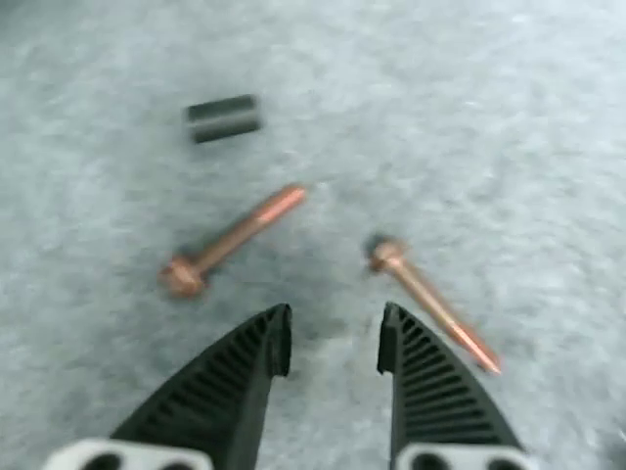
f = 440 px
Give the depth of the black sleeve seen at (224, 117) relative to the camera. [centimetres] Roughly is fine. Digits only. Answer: 20
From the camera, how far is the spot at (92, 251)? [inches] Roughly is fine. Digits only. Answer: 7
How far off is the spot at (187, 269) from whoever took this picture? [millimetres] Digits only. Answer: 171
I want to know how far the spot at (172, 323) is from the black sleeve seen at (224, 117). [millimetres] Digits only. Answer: 95
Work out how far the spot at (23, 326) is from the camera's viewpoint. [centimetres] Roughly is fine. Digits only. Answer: 16
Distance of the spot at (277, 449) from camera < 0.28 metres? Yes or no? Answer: yes
